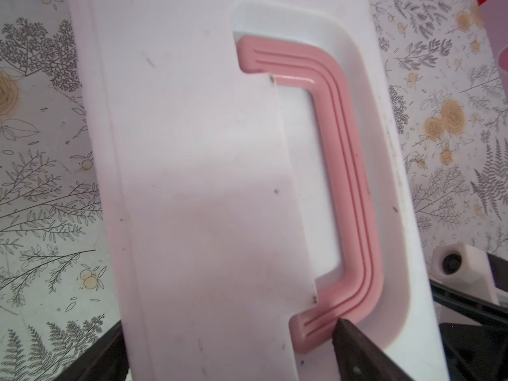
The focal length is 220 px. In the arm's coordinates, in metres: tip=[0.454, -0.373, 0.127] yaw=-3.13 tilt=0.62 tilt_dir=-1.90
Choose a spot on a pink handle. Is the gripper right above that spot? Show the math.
Pink handle: pixel (300, 66)
Where the gripper would land: (234, 330)
Offset right in the picture ≈ 0.028 m
Offset up in the picture ≈ 0.111 m
Picture right, in the arm's axes = (cos(yaw), sin(yaw)) = (cos(-3.13), sin(-3.13)) = (-1.000, -0.012)
Picture up, in the arm's axes = (-sin(yaw), cos(yaw)) = (0.012, -1.000)
Move = offset right × picture right + offset up × picture up = 0.028 × (-1.000, -0.012) + 0.111 × (0.012, -1.000) = (-0.027, -0.111) m
Target = tip + move = (0.454, -0.373) + (-0.027, -0.111) = (0.427, -0.484) m
Distance to move = √((-0.027)² + (-0.111)²) = 0.114 m
Lined up (within 0.02 m)? 0.114 ≥ 0.02, so no
